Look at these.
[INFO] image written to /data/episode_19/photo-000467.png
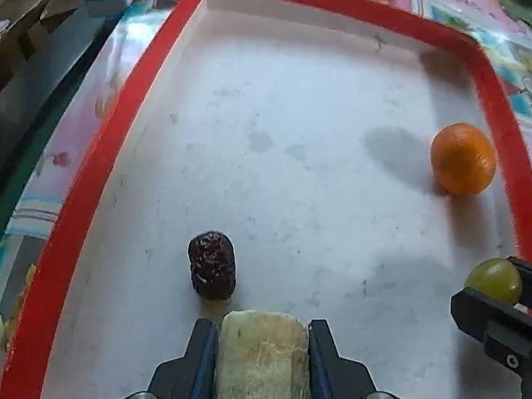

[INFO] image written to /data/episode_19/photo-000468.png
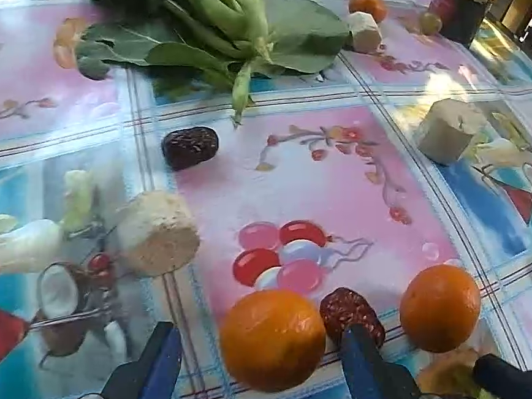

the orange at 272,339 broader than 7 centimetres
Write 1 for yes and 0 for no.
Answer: 0
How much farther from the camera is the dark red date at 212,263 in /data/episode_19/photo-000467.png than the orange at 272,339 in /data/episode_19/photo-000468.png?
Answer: 2.1 centimetres
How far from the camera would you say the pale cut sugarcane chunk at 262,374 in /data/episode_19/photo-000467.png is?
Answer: 8.8 centimetres
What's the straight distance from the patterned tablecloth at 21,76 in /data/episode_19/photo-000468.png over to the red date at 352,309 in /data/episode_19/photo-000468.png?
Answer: 22.4 centimetres
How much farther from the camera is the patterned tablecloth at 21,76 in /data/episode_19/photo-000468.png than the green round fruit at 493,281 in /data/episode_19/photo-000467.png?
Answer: 6.5 centimetres
